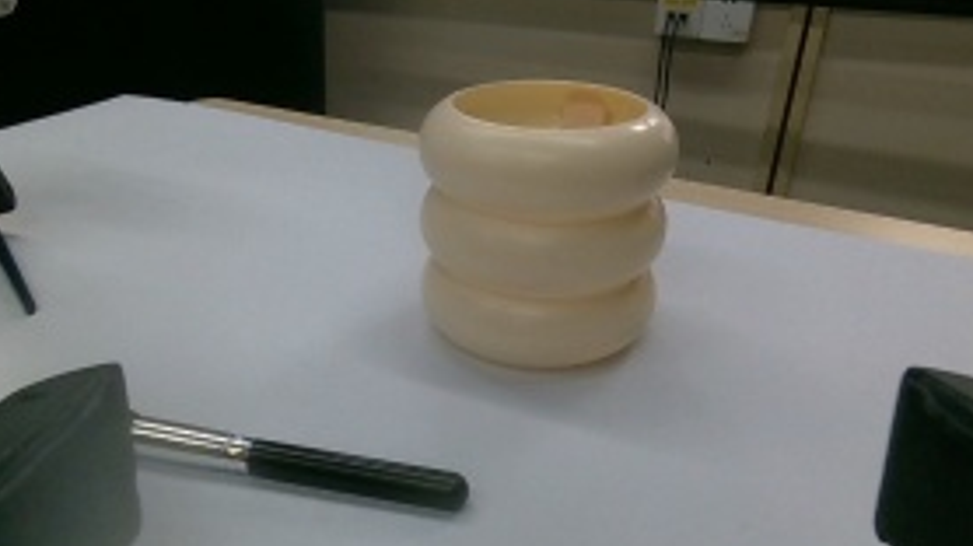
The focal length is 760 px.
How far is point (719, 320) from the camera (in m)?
0.352
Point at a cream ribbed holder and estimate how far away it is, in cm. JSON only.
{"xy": [547, 152], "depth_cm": 26.6}
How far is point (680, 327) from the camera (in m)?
0.346
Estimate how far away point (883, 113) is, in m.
1.351
